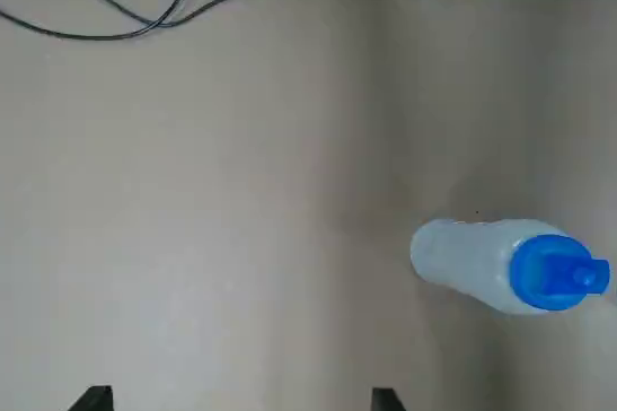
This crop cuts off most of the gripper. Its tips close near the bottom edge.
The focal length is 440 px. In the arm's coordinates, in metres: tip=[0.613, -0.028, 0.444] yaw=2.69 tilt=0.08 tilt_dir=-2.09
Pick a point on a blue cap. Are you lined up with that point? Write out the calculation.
Blue cap: at (555, 273)
Spot straight below the gripper: (266, 274)
Offset right in the image ≈ 0.233 m
Offset up in the image ≈ 0.022 m
Image right, in the arm's axes = (cos(yaw), sin(yaw)) = (cos(2.69), sin(2.69)) = (-0.900, 0.436)
Image up, in the arm's axes = (-sin(yaw), cos(yaw)) = (-0.436, -0.900)
Move = offset right × image right + offset up × image up = 0.233 × (-0.900, 0.436) + 0.022 × (-0.436, -0.900) = (-0.219, 0.082) m
Goal = tip + move = (0.613, -0.028) + (-0.219, 0.082) = (0.394, 0.054) m
Length of the move = √((-0.219)² + 0.082²) = 0.234 m
Lined up (within 0.02 m)? 0.234 ≥ 0.02, so no
